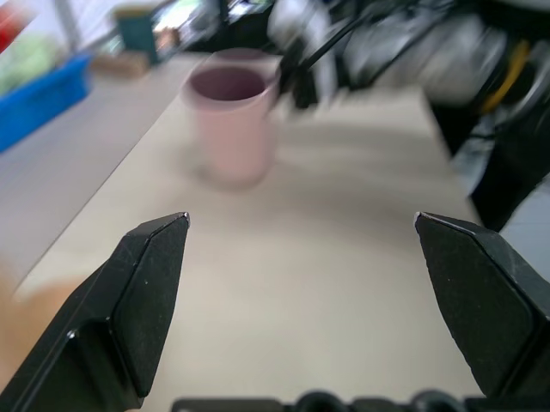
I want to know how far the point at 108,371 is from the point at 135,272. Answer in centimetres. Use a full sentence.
The direct distance between the point at 108,371 and the point at 135,272 works out to 1.8 centimetres.
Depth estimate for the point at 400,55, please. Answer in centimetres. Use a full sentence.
The distance from the camera to the point at 400,55 is 29.9 centimetres.
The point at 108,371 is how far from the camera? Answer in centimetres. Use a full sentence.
From where the picture was taken, the point at 108,371 is about 6.1 centimetres away.
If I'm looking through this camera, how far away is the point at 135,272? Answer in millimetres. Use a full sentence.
From where the picture was taken, the point at 135,272 is about 66 millimetres away.
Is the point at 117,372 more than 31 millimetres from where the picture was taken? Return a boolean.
True
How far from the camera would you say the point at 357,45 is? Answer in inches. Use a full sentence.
Relative to the camera, the point at 357,45 sits at a depth of 11.8 inches.
